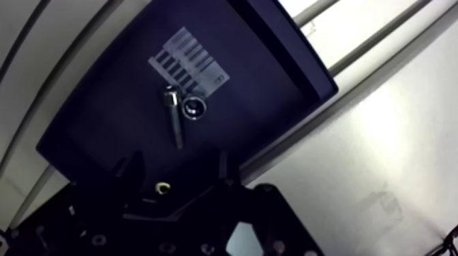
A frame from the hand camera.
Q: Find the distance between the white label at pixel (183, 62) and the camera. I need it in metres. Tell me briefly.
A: The distance between the lens and the white label at pixel (183, 62) is 0.179 m.
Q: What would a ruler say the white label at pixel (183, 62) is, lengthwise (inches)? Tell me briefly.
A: The physical length of the white label at pixel (183, 62) comes to roughly 2.0 in.
